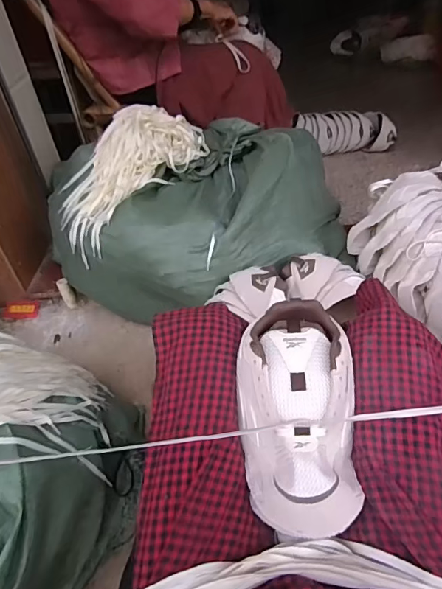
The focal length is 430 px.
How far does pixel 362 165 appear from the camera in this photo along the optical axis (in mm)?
1529

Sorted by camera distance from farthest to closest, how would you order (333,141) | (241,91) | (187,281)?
(333,141) → (241,91) → (187,281)

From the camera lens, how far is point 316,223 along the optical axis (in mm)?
945

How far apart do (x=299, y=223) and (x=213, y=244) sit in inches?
7.99

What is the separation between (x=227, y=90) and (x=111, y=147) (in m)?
0.470

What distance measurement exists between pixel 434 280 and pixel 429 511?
1.659 feet

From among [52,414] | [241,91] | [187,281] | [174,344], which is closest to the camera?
[174,344]

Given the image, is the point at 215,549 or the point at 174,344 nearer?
the point at 215,549

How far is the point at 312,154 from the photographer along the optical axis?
100.6cm

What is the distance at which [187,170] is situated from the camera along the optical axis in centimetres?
97.8

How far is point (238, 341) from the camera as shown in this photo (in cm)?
49.3

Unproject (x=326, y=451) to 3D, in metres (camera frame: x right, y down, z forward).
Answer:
(0.106, 0.156, 0.411)

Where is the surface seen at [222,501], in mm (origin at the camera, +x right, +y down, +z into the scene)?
(3, 202, 411)

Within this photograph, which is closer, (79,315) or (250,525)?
(250,525)

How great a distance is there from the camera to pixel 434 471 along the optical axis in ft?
1.226

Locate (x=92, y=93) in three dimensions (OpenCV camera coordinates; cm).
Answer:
(-38.8, -61.7, 135.6)

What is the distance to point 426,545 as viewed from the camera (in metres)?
0.360

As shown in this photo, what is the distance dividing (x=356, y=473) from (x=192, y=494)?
0.165m

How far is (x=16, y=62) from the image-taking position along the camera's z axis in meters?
1.240

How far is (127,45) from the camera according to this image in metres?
1.188

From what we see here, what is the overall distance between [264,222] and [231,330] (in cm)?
43.7

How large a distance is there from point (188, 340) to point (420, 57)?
2.293 meters

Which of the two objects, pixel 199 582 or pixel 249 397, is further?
pixel 249 397
